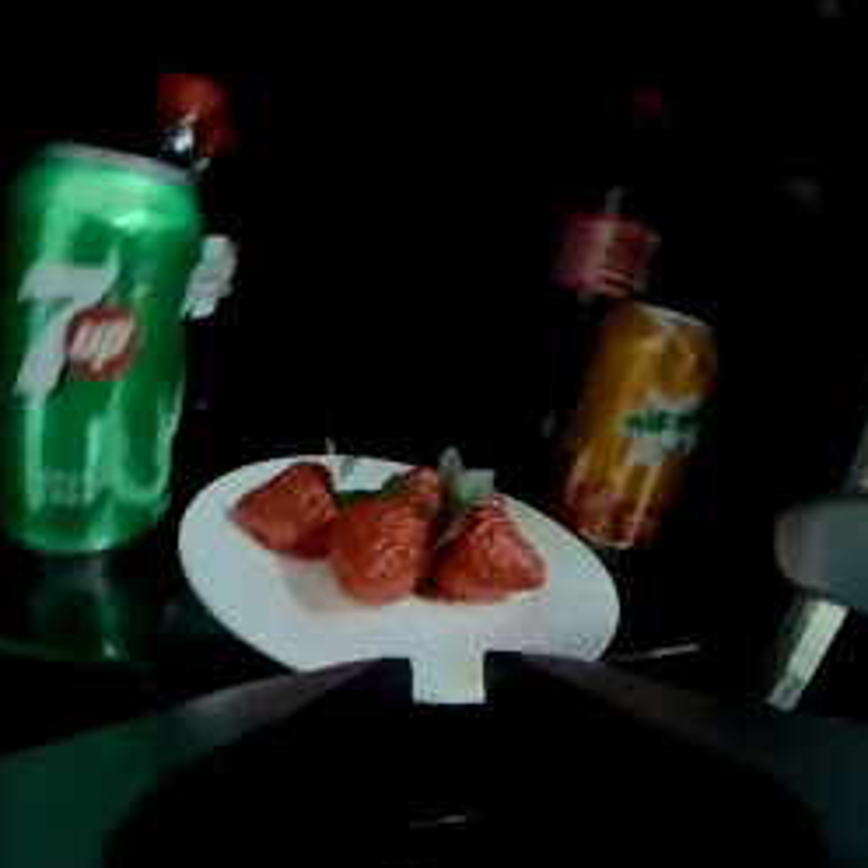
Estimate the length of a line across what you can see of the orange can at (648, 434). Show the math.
Real size: about 5.6 cm
Edges: (574, 407), (692, 451)
Size in the image = sqrt((692 - 574)^2 + (451 - 407)^2) = 126 px
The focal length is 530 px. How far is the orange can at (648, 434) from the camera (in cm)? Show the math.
Depth = focal length * real size / size in the image = 530 * 5.6 / 126 = 23.6 cm
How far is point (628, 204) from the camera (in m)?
0.267
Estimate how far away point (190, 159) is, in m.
0.191
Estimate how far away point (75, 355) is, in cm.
12.0
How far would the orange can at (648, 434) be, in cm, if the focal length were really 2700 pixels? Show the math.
Depth = focal length * real size / size in the image = 2700 * 5.6 / 126 = 120.0 cm
